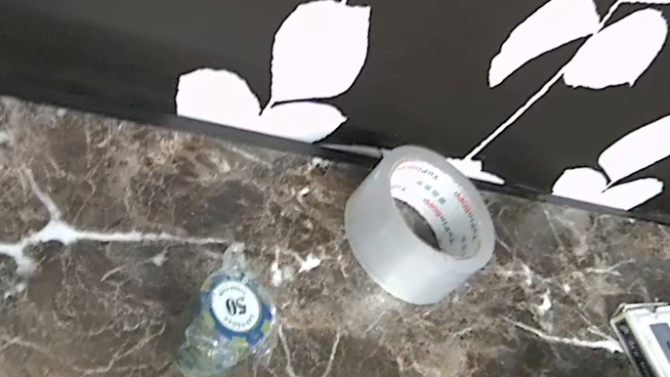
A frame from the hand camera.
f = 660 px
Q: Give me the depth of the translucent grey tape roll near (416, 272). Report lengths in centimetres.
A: 44.4 centimetres or so.
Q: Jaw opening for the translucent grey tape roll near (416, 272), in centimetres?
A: Around 9.2 centimetres, I'd say.
